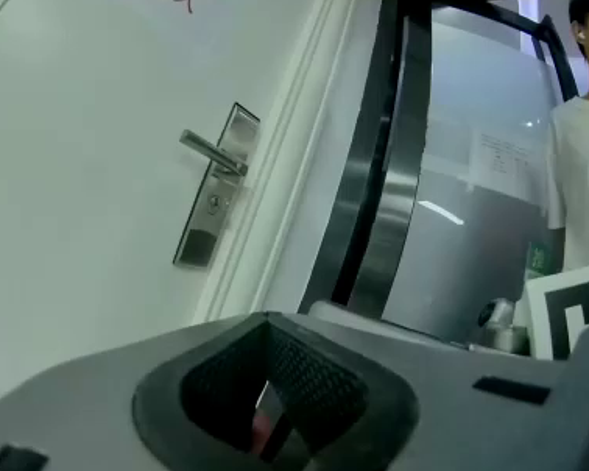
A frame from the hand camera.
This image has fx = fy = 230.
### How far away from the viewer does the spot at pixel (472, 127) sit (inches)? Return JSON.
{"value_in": 26.7}

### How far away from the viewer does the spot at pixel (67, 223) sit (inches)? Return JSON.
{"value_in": 10.1}

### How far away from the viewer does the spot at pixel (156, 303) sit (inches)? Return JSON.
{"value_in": 15.6}

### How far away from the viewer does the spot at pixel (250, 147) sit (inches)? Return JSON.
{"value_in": 18.6}

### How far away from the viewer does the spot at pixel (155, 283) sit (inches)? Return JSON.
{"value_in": 15.2}

